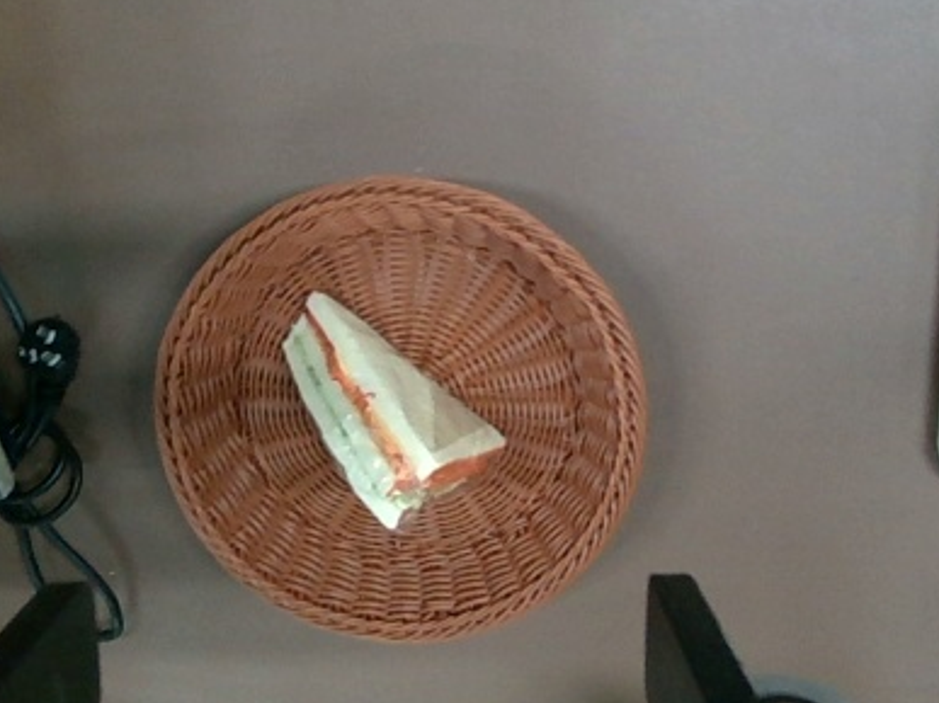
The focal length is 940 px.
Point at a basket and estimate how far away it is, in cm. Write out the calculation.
Pixel: (564, 505)
Endpoints: (154, 409), (646, 409)
Size in pixels = 646 - 154 = 492 px
Real size ≈ 29.3 cm
Distance from the camera = focal length * real size / size in pixels = 940 * 29.3 / 492 = 56.0 cm
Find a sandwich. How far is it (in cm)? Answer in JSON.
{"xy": [387, 413], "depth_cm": 51.1}
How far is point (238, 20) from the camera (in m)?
0.565
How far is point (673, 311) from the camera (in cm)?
59.9
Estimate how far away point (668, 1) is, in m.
0.558
